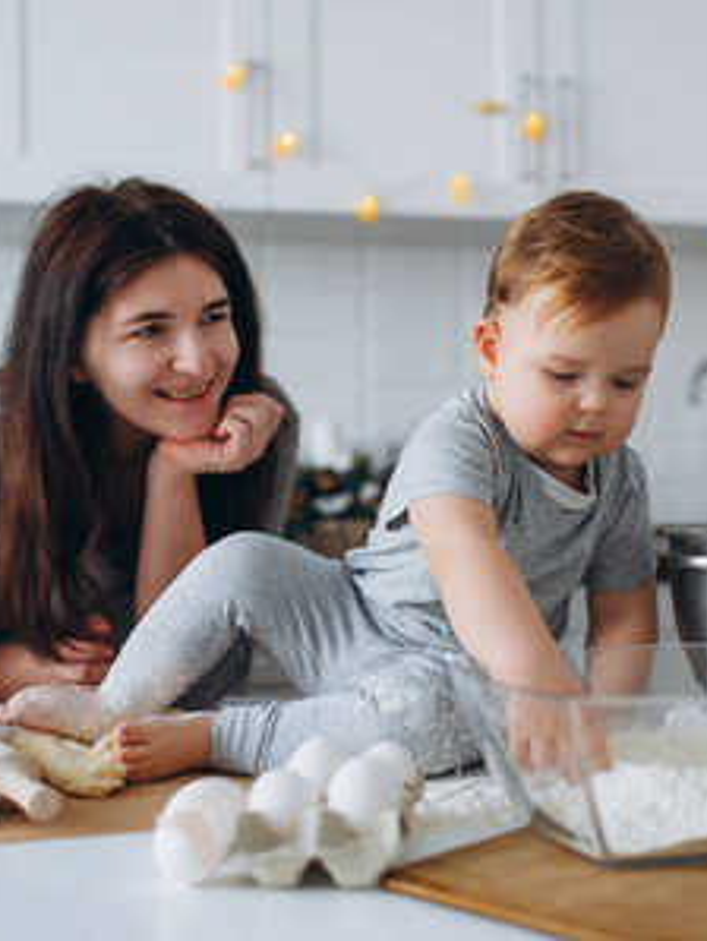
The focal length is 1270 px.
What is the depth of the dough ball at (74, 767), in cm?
84.6
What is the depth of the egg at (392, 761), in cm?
70.8
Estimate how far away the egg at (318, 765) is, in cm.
70.2
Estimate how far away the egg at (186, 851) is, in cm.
61.5
